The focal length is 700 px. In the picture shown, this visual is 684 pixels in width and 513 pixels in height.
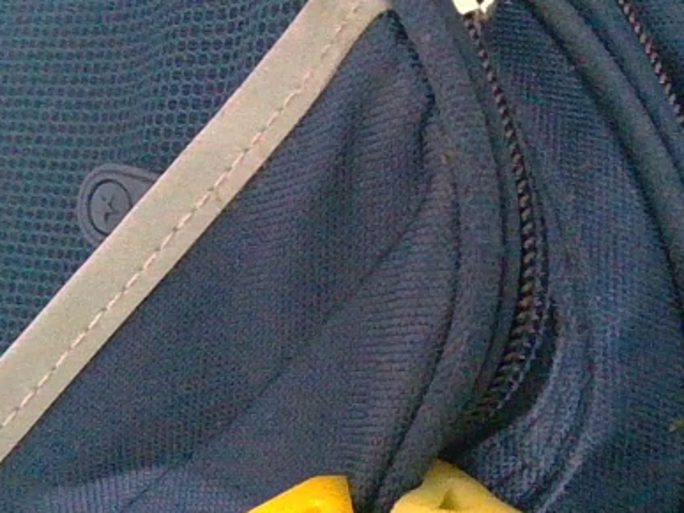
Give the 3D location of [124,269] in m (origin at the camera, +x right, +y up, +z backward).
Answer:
(-0.031, -0.002, -0.101)

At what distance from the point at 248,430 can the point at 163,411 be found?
14 millimetres

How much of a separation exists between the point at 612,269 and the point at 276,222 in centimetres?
4.3

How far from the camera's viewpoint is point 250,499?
0.098 m

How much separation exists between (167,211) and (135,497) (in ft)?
0.148

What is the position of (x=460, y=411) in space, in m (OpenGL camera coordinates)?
(0.015, -0.019, -0.085)

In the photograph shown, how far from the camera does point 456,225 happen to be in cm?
8.3

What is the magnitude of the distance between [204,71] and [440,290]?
0.043m

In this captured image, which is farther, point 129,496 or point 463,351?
point 129,496

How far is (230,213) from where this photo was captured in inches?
3.74

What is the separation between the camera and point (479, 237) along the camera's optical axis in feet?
0.262

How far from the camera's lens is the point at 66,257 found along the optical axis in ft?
0.343

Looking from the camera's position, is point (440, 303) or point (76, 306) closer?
point (440, 303)

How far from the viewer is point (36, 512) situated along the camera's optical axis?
0.367 ft

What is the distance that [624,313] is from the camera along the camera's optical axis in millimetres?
83

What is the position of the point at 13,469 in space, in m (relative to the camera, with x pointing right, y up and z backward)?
(-0.052, -0.034, -0.112)

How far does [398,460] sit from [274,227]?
34 mm

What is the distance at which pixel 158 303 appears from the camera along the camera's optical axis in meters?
0.101

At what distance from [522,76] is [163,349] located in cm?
6.2

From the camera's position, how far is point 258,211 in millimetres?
93
